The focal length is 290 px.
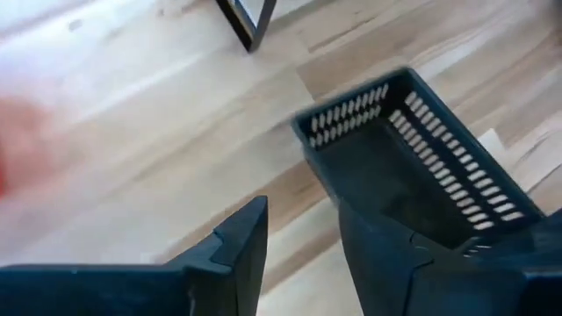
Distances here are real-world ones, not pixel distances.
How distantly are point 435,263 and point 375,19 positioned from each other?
12.35 inches

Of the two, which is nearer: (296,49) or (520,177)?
(296,49)

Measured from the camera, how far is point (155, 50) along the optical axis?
10.32 inches

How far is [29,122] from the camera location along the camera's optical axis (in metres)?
0.239

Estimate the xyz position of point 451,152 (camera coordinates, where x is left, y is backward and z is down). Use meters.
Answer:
(-0.154, -0.257, -0.008)

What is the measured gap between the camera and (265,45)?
28.3 cm

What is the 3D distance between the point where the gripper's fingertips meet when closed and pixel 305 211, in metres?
0.176

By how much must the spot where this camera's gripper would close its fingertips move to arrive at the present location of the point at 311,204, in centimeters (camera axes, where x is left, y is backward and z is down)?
(-1.8, -17.4, 2.4)

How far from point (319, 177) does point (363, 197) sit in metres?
0.052

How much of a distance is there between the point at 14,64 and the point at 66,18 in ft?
0.189

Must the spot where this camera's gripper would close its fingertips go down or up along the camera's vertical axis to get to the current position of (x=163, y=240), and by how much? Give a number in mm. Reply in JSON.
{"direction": "down", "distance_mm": 53}

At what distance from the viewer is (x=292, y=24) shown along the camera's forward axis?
29.0cm

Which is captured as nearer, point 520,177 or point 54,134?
point 54,134

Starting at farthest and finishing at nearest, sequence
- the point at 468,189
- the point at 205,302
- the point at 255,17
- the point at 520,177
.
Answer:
1. the point at 520,177
2. the point at 468,189
3. the point at 255,17
4. the point at 205,302

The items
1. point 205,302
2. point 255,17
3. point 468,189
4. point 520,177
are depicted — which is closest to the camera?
point 205,302

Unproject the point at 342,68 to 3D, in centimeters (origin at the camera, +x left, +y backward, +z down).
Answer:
(-6.3, -29.8, -9.8)

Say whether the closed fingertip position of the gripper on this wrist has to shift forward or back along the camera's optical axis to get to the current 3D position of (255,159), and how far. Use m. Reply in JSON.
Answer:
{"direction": "forward", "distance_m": 0.166}

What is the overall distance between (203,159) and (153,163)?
0.145 ft

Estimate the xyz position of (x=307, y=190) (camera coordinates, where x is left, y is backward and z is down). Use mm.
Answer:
(-25, -284, 29)

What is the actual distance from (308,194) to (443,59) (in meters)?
0.223

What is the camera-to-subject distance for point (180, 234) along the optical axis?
25.8 cm

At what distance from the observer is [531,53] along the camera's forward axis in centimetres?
35.0

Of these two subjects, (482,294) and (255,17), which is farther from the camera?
(255,17)

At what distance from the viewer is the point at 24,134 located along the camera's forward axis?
9.37 inches

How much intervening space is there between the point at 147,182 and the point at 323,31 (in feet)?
0.754

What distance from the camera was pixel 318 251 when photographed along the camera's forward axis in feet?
0.928

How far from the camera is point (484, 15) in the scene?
1.113 ft
